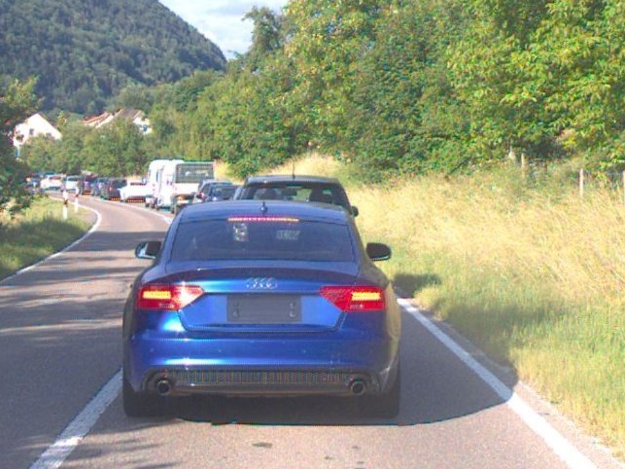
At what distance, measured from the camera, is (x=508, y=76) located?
34653 millimetres

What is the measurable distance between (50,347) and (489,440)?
6204mm

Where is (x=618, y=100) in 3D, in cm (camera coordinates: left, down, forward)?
(-594, -247, 3022)

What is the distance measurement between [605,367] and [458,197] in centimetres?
3048

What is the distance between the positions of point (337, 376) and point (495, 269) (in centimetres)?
1361

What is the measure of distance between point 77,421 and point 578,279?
10.1 meters

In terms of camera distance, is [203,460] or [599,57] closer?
[203,460]

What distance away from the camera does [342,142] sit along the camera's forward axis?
217 feet

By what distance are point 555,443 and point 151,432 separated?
2.48 meters

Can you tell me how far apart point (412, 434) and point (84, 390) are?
2.95 metres

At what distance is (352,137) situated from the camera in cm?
6678

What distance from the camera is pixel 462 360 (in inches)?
545

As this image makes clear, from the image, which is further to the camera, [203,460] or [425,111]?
[425,111]

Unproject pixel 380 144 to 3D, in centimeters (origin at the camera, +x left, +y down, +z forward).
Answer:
(-254, -318, 5807)

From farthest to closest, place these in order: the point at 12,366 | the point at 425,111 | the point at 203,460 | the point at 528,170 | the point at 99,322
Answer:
the point at 425,111
the point at 528,170
the point at 99,322
the point at 12,366
the point at 203,460

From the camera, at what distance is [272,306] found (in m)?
9.49

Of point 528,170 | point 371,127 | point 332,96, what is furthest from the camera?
point 332,96

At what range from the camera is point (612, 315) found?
52.4 ft

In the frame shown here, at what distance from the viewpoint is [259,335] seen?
31.0 feet

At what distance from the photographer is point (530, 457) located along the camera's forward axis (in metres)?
8.94

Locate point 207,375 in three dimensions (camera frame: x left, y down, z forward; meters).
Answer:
(0.62, 0.79, 9.40)

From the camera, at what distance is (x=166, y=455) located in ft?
29.4
